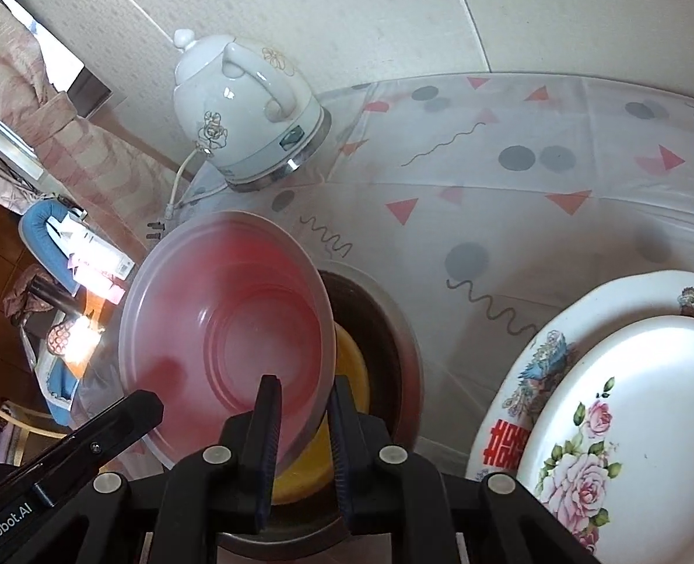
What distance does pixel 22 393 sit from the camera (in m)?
1.877

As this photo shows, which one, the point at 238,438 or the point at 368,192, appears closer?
the point at 238,438

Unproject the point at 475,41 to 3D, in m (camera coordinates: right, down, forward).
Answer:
(0.145, -0.255, 0.305)

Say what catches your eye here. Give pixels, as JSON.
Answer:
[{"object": "larger decorated plate", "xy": [632, 297]}, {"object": "rose-patterned plate", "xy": [661, 437]}]

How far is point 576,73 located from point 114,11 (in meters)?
0.633

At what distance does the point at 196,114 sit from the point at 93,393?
351 mm

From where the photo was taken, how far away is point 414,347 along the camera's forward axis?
0.531 feet

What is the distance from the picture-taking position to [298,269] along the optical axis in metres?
0.137

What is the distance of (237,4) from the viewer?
0.333 m

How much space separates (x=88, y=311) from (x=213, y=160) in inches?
35.87

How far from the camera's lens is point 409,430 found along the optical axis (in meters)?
0.143

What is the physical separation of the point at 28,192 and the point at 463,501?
6.870 ft

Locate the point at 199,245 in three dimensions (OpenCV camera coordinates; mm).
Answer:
(-69, -17, 159)

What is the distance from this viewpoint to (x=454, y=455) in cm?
17.3

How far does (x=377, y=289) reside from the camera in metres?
0.186

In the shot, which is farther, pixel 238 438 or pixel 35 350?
pixel 35 350

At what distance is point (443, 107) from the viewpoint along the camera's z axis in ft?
1.062

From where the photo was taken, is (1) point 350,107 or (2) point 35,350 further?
(2) point 35,350
